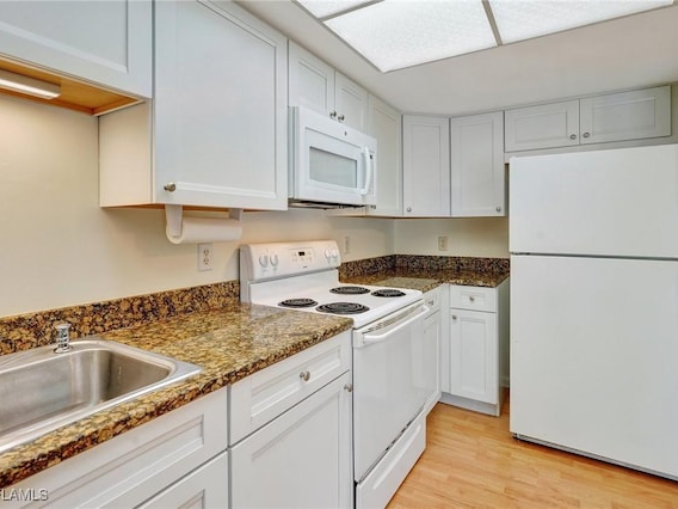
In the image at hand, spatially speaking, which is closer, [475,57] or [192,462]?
[192,462]

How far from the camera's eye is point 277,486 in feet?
3.61

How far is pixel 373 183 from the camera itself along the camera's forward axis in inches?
84.5

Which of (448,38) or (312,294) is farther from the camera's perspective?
(312,294)

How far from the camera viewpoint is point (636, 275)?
1.78m

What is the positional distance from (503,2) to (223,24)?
3.25 feet

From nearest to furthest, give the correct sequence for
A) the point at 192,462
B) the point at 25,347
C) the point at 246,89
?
the point at 192,462 → the point at 25,347 → the point at 246,89

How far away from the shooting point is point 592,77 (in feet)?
6.59

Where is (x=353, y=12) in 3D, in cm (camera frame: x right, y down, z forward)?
(6, -91, 142)

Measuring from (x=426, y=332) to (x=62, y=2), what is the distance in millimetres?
2087

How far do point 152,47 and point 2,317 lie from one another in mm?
858

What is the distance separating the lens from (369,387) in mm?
1534

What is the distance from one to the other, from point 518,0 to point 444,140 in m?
1.45

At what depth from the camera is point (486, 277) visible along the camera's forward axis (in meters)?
2.65

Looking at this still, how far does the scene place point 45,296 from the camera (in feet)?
3.77

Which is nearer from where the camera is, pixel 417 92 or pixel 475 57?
pixel 475 57

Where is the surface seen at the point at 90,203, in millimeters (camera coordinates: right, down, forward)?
(-811, -166, 1257)

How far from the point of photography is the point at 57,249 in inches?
46.3

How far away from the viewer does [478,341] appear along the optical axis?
245 cm

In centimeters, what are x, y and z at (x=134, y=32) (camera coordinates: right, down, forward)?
(-56, -61, 105)

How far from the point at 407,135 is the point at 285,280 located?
148 cm

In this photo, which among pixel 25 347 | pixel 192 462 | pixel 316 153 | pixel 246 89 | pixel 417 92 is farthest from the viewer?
pixel 417 92

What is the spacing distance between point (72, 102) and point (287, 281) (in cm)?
112
